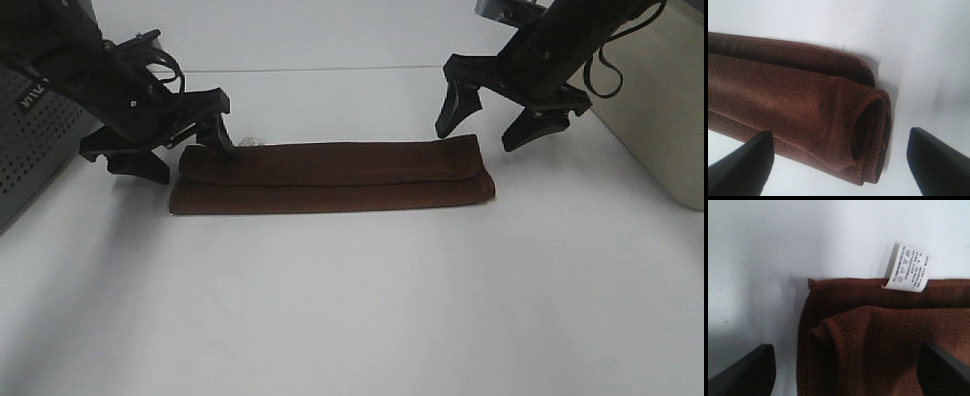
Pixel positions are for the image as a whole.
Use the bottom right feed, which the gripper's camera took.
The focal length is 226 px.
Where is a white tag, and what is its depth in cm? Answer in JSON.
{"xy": [907, 268], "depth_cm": 16.2}
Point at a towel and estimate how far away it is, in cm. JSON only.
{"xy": [893, 351], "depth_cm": 12.6}
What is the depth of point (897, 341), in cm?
12.7
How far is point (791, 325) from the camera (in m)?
0.137
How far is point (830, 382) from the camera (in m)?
0.123
